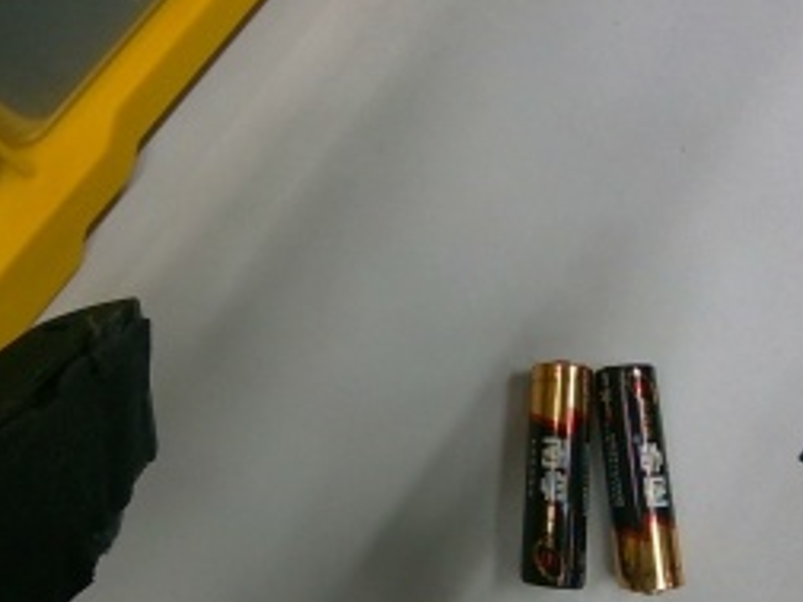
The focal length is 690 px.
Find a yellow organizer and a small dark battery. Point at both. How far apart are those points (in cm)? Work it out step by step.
Yellow organizer: at (36, 30), depth: about 14.1 cm
Small dark battery: at (559, 377), depth: about 15.7 cm
Offset in the image plane: about 13.2 cm
Depth offset = 15.7 - 14.1 = 1.6 cm
Distance = sqrt(offset in the image plane^2 + depth offset^2) = sqrt(13.2^2 + 1.6^2) = 13.3 cm
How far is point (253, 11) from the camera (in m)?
0.196
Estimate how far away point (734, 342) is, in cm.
17.2
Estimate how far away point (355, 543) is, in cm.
16.2
